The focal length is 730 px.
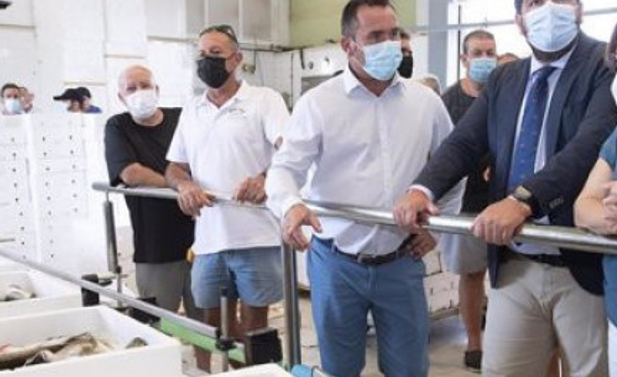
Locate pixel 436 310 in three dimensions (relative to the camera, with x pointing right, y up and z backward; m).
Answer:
(0.78, -0.74, -4.38)

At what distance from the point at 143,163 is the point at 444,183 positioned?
5.48 feet

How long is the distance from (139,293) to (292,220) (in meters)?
1.73

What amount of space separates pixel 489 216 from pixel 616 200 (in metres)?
0.28

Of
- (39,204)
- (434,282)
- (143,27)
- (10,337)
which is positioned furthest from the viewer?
(143,27)

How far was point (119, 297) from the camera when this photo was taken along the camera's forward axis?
1.83 metres

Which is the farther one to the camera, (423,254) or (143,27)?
(143,27)

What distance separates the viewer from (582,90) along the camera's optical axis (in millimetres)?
1865

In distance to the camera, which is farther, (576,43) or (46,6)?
(46,6)

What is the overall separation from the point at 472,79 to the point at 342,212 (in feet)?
7.05

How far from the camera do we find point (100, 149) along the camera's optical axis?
22.8ft

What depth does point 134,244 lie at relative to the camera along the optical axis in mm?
3241

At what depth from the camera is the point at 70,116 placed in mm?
6231

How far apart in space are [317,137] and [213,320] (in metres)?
1.12

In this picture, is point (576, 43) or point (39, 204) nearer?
point (576, 43)

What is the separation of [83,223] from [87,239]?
0.66 ft

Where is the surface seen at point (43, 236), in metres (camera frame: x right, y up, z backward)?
(-2.25, -0.41, -6.25)

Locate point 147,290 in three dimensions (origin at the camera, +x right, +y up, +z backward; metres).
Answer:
(-0.71, -0.46, -3.25)

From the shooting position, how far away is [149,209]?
3.16 metres

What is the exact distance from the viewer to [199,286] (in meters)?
2.94

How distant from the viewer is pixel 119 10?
838 centimetres

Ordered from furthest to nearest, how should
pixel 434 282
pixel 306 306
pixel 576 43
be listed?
pixel 306 306 > pixel 434 282 > pixel 576 43

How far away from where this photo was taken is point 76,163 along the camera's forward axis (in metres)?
6.36
